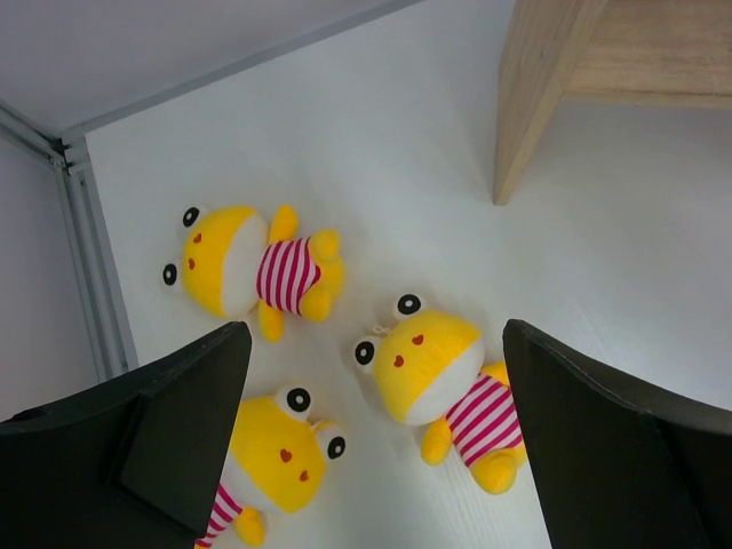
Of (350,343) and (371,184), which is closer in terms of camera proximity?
(350,343)

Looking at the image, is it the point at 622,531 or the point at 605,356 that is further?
the point at 605,356

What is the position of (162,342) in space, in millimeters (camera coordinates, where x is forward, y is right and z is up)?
(525, -247, -80)

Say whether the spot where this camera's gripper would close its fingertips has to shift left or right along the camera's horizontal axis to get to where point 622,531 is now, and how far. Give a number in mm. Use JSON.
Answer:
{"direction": "right", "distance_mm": 44}

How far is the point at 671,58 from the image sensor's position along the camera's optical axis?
1.050ft

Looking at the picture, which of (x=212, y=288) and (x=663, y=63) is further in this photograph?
(x=212, y=288)

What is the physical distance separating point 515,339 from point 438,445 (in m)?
0.318

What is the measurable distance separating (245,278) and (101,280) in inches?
9.43

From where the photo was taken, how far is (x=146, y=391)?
0.288 feet

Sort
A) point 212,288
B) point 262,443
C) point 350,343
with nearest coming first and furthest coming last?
point 262,443, point 212,288, point 350,343

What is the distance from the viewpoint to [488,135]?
55.3 centimetres

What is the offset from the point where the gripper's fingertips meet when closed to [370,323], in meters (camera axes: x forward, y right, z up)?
(0.359, -0.003, -0.035)

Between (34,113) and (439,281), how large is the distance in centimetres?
57.1

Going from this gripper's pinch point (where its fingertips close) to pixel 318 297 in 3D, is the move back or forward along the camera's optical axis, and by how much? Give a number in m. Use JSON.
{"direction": "forward", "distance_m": 0.300}

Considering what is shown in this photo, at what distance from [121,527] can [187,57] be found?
642 mm

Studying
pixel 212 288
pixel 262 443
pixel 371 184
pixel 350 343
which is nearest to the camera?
pixel 262 443

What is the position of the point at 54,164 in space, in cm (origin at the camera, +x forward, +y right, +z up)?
(62.6, -45.0, 15.7)

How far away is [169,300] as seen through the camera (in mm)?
538

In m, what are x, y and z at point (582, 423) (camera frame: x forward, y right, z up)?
(0.091, 0.043, -0.031)

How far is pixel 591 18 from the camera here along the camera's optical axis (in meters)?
0.260

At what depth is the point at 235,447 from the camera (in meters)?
0.405

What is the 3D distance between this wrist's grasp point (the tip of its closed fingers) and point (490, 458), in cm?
30.7

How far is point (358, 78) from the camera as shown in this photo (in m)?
0.591

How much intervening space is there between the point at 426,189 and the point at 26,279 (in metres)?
0.477

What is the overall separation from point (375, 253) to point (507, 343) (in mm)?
387

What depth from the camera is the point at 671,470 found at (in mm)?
64

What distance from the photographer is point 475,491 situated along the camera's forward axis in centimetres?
45.6
